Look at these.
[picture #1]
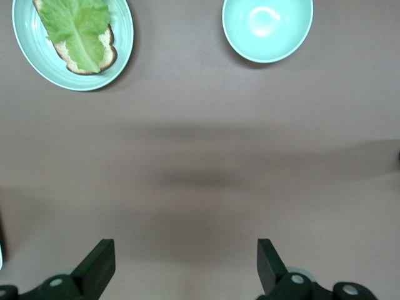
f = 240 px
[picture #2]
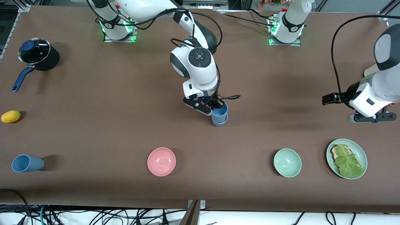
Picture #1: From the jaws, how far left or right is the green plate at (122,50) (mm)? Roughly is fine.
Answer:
Left by 130 mm.
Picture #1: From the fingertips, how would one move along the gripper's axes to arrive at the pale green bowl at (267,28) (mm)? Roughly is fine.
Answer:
Right by 120 mm, up by 250 mm, forward by 265 mm.
